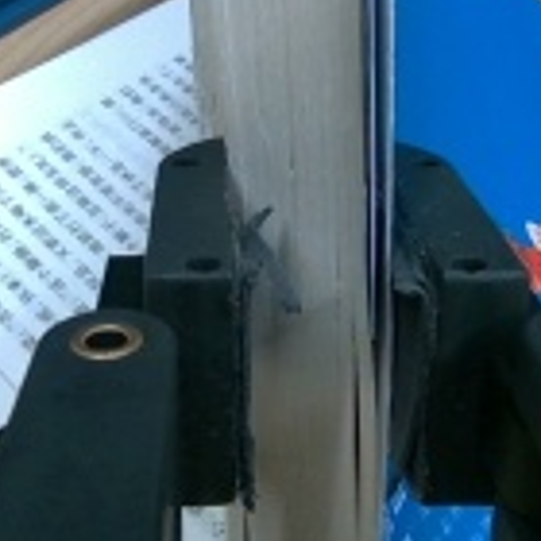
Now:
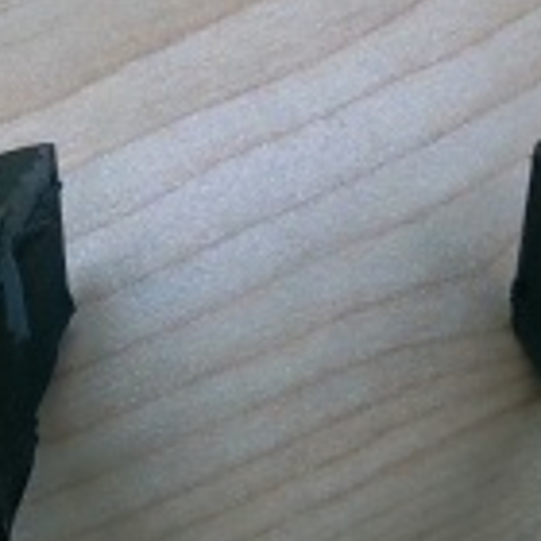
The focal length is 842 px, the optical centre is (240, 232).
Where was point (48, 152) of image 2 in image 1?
on the gripper
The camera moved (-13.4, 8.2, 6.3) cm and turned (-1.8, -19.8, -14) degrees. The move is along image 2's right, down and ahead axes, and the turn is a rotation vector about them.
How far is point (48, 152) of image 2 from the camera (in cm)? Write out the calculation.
Match in image 1: it moves with the camera, so can't triangulate
Depth by eye ~ 9.4 cm
